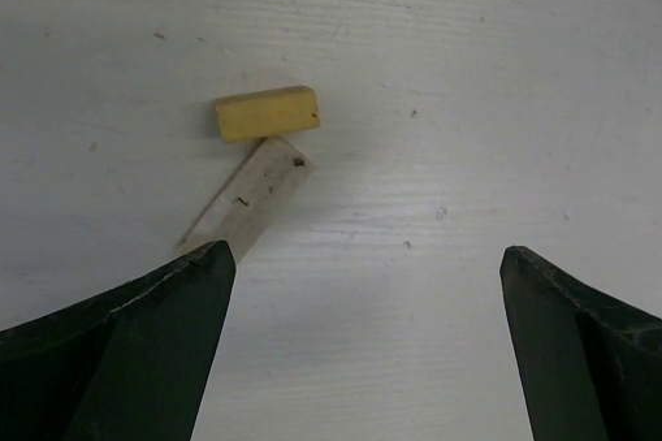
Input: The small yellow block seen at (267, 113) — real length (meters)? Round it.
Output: 0.03 meters
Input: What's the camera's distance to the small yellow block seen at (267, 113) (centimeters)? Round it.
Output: 17 centimeters
